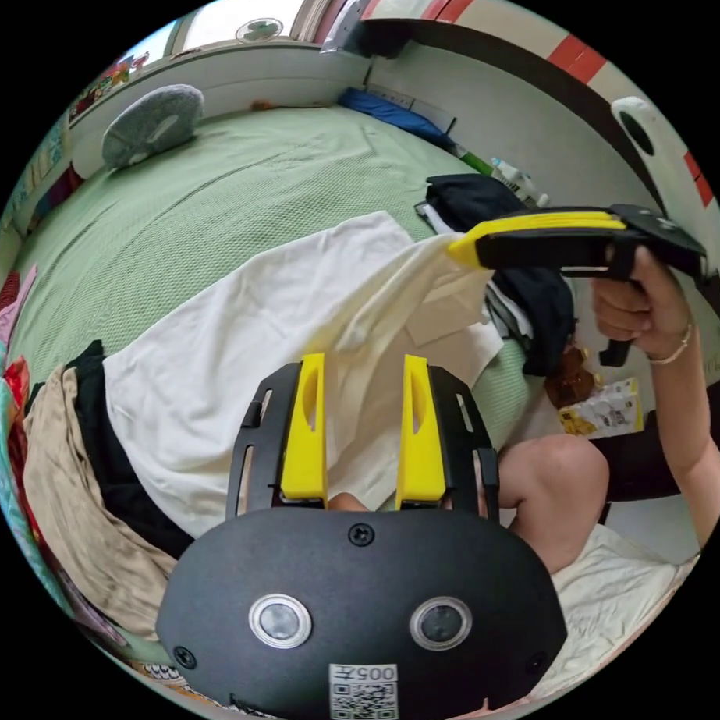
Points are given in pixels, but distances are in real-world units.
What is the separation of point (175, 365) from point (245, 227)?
277 mm

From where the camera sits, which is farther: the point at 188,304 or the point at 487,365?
the point at 487,365

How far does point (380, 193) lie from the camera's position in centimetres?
47.5

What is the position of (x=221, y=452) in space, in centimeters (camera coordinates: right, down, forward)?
(-16.5, 10.7, 21.6)

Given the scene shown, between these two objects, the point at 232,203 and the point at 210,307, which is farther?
the point at 232,203

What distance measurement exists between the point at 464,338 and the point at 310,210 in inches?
15.88

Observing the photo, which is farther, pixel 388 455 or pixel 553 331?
pixel 553 331

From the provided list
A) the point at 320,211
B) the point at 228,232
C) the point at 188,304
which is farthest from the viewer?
the point at 320,211

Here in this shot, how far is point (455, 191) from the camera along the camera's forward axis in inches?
14.96

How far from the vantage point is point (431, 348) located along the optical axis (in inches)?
13.60

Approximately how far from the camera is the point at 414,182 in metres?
0.547

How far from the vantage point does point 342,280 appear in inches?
13.70

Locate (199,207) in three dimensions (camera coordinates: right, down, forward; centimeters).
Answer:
(-35.5, -33.8, 34.0)

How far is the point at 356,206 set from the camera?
43.7 centimetres

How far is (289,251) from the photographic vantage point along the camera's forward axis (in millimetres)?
338

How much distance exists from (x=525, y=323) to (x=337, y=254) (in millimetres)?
384

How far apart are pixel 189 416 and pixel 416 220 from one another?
0.584 metres

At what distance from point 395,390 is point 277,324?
19.5 centimetres

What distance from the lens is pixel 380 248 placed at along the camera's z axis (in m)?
0.388

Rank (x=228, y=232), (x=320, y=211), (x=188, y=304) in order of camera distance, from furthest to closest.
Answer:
(x=320, y=211)
(x=228, y=232)
(x=188, y=304)

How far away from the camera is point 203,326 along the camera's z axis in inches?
10.44

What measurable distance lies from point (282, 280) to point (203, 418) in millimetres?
228

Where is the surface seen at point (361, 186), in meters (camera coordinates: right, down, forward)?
(0.001, -0.454, 0.474)
